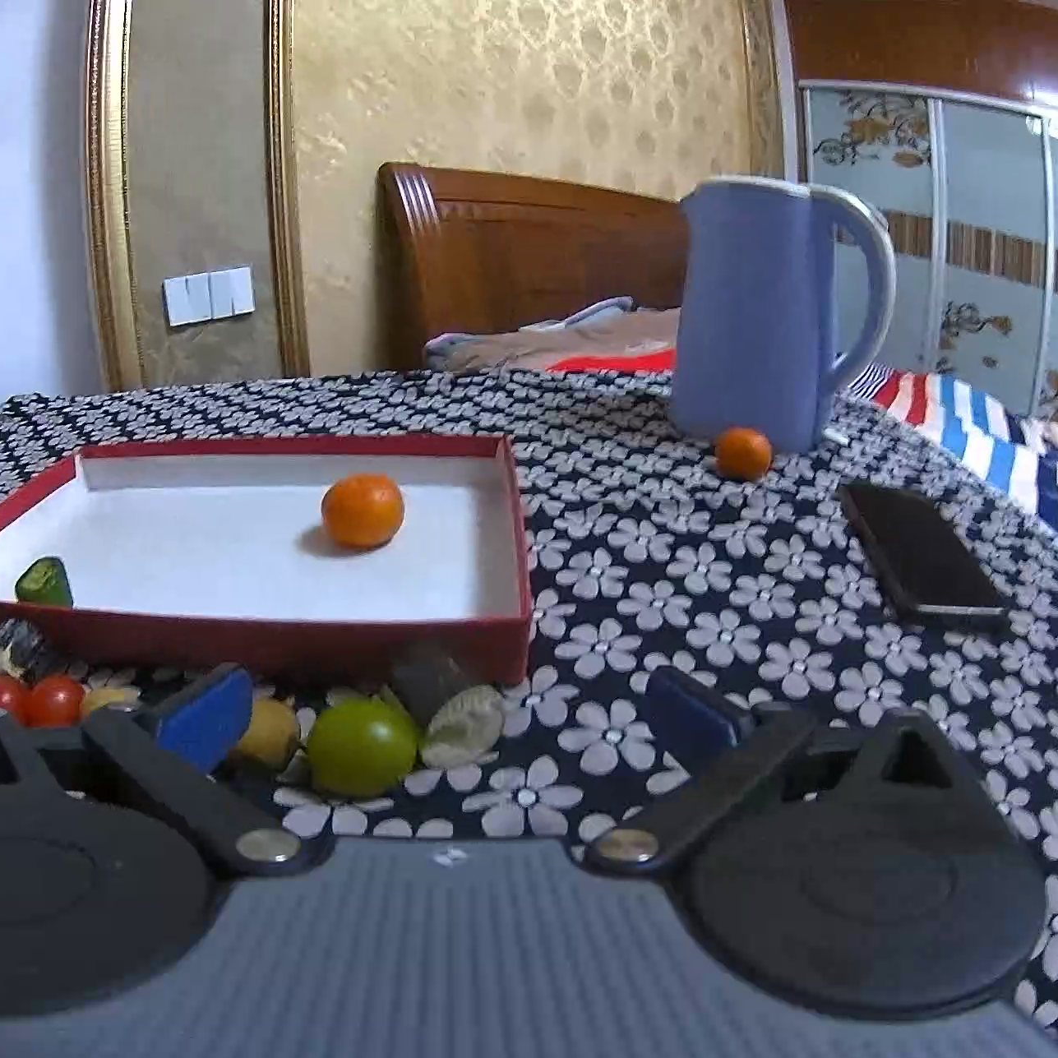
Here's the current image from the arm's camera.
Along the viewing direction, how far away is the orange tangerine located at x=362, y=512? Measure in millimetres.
approximately 315 mm
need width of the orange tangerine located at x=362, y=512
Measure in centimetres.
approximately 4.5 cm
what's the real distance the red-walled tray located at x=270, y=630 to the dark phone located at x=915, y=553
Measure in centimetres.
approximately 34.9 cm
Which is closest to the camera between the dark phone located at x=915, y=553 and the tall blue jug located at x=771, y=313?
the dark phone
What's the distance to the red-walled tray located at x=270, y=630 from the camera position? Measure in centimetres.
approximately 22.3 cm
